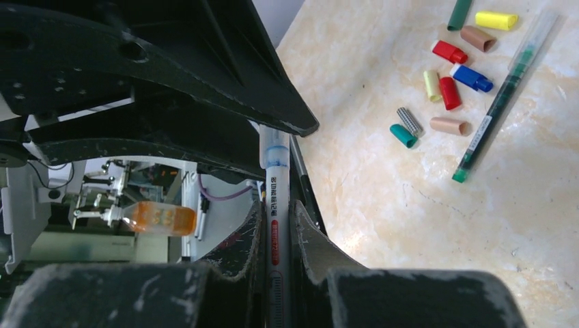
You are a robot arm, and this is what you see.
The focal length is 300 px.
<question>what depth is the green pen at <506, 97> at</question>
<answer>9.1 in</answer>
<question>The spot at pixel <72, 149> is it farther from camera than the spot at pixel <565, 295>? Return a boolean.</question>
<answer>False</answer>
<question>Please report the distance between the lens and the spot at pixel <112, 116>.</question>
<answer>5.9 in</answer>
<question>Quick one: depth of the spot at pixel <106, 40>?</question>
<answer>3.9 in</answer>
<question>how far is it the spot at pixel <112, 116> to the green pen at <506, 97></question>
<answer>10.9 in</answer>
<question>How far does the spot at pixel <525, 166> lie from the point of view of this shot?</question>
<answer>8.6 in</answer>
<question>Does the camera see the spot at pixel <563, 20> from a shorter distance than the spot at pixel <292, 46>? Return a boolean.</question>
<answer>True</answer>
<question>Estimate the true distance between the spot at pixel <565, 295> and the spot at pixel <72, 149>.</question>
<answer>11.8 in</answer>
